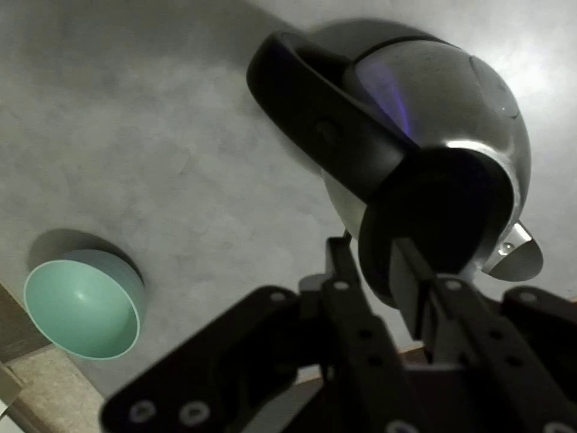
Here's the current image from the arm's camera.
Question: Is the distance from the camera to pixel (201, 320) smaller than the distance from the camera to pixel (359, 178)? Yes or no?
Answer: no

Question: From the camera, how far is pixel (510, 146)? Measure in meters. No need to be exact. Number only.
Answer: 0.25

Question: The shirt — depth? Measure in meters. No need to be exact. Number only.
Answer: can't see any shirt

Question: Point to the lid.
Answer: (432, 204)

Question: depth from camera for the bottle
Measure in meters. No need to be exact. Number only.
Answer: not in the image

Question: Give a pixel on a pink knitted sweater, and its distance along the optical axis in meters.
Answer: not in view

